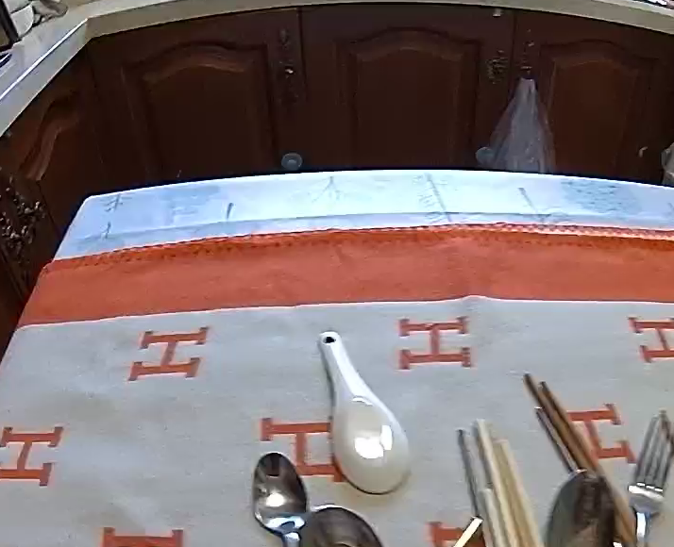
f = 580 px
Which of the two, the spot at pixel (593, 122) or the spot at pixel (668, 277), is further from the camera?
the spot at pixel (593, 122)
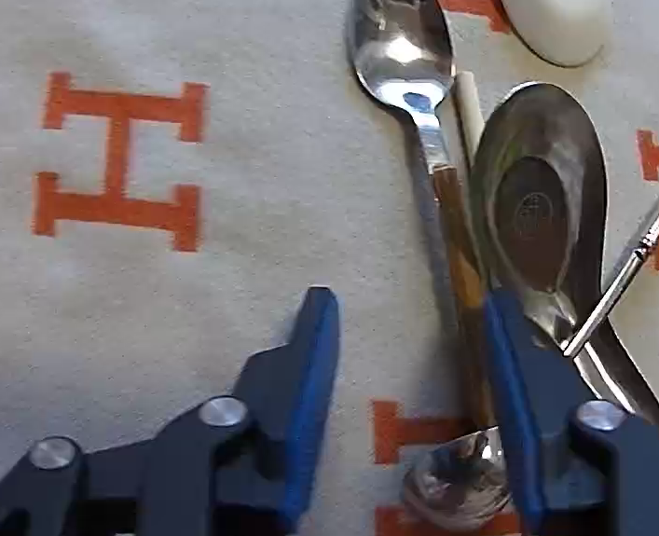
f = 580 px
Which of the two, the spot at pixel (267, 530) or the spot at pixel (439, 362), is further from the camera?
the spot at pixel (439, 362)
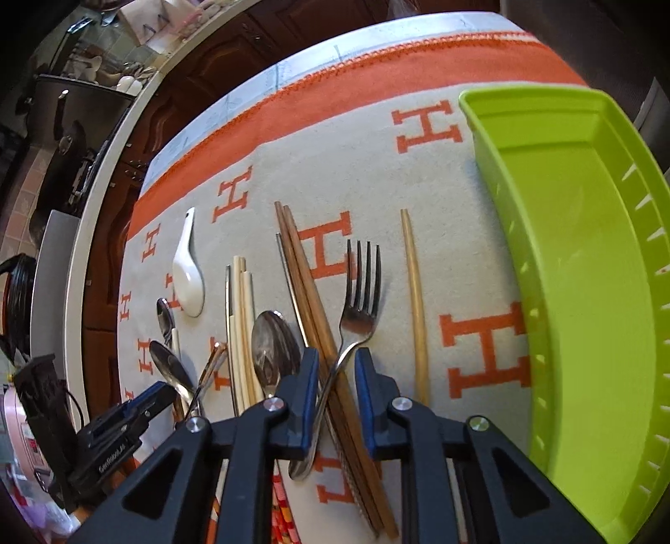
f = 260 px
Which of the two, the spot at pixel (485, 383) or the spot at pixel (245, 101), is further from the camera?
the spot at pixel (245, 101)
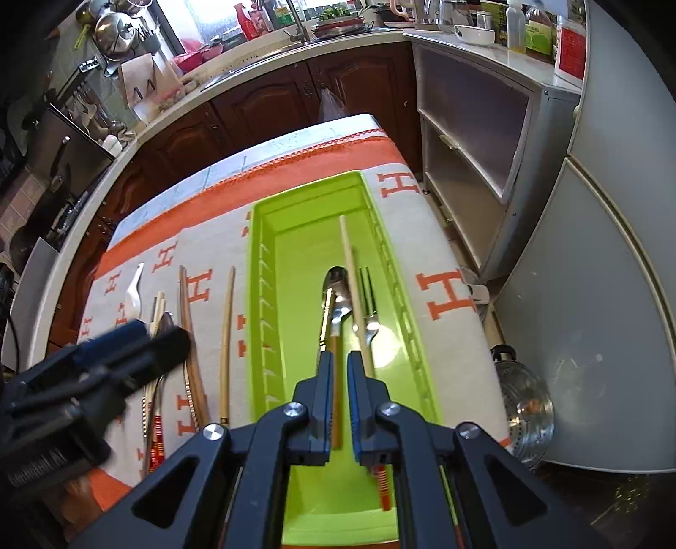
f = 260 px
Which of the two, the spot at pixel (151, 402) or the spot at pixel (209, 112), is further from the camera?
the spot at pixel (209, 112)
